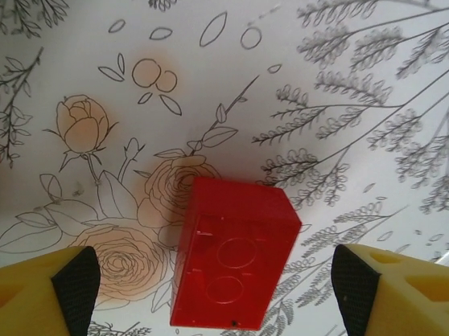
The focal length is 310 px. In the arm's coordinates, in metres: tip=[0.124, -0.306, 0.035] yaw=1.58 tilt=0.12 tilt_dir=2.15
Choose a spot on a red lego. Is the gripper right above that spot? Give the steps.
Red lego: pixel (240, 229)
Where the gripper would land: (214, 259)
Gap right in the image ≈ 0.008 m
Gap up in the image ≈ 0.010 m
Image right, in the arm's axes = (cos(yaw), sin(yaw)) = (cos(1.58), sin(1.58)) = (-0.009, 1.000)
Image up, in the arm's axes = (-sin(yaw), cos(yaw)) = (-1.000, -0.009)
Move = gap right × image right + gap up × image up = 0.008 × (-0.009, 1.000) + 0.010 × (-1.000, -0.009) = (-0.010, 0.008) m
Target = tip + move = (0.124, -0.306) + (-0.010, 0.008) = (0.114, -0.298) m
Length of the move = √((-0.010)² + 0.008²) = 0.013 m
Lined up (within 0.02 m)? 0.013 < 0.02, so yes
